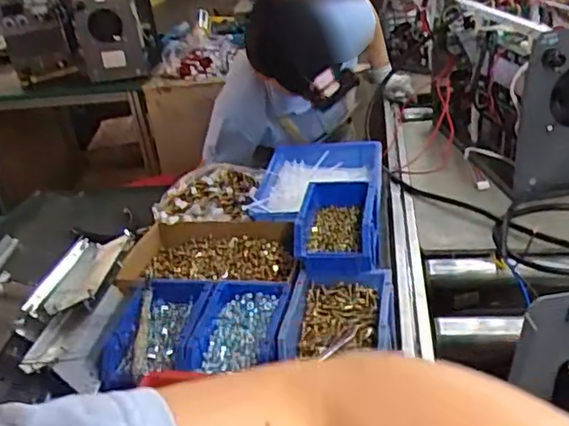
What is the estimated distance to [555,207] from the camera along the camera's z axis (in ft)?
3.38

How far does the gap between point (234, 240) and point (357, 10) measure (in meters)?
0.79

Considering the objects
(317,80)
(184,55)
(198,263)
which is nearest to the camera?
(198,263)

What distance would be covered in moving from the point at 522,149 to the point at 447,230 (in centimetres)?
20.3

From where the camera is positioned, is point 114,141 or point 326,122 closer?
point 326,122

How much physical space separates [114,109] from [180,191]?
1.48 metres

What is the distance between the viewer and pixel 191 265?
873 mm

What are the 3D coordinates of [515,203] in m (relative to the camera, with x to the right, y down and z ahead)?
(0.410, -0.016, 1.046)

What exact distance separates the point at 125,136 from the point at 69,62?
0.36 meters

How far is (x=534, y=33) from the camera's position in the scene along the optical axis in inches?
37.70

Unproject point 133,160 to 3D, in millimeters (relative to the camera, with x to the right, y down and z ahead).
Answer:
(-631, -218, 2472)

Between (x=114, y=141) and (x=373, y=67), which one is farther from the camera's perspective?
(x=114, y=141)

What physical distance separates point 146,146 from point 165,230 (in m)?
1.45

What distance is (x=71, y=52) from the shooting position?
2254 millimetres

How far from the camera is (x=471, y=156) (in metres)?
1.17

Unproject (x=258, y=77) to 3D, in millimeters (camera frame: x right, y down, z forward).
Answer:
(-57, -297, 1294)

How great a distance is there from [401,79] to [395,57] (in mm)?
301

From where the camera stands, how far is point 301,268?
77.6 centimetres

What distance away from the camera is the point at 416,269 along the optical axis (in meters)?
1.09

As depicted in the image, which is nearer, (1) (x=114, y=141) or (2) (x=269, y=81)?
(2) (x=269, y=81)

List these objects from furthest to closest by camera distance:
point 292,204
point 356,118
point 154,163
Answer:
1. point 154,163
2. point 356,118
3. point 292,204

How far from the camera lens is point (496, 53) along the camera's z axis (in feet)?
3.55

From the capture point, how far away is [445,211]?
3.456 ft
